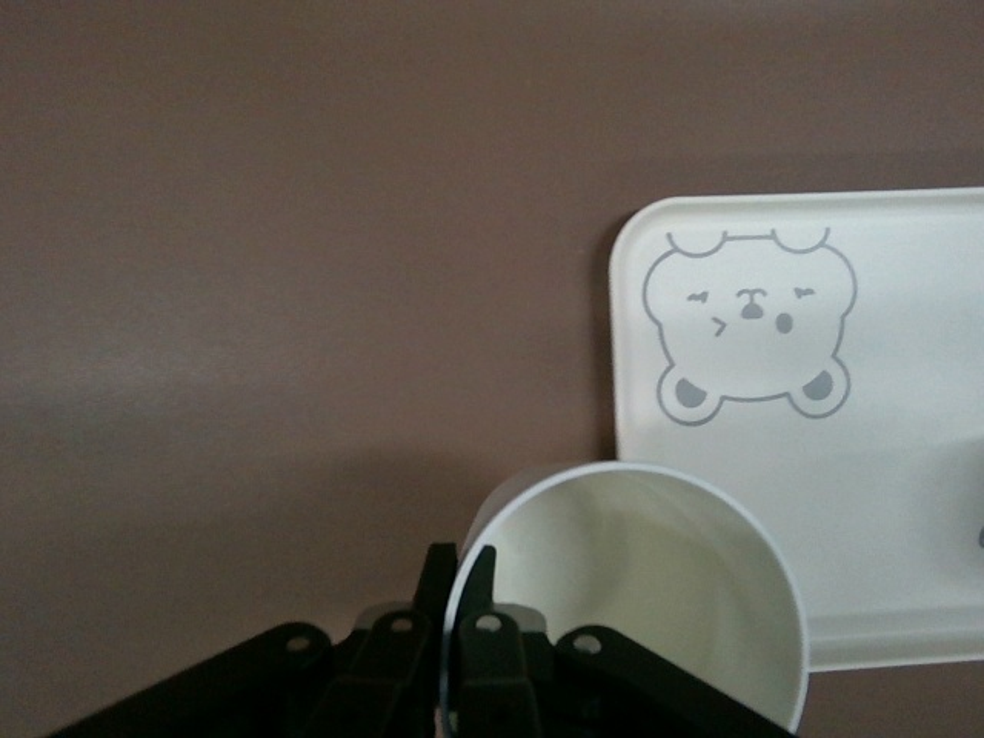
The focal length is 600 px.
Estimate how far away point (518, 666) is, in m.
0.103
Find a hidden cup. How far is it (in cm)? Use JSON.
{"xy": [637, 549], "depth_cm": 19.2}
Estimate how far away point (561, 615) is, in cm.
19.9
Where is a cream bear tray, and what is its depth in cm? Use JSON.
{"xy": [797, 334], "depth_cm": 27.9}
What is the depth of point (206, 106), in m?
0.266
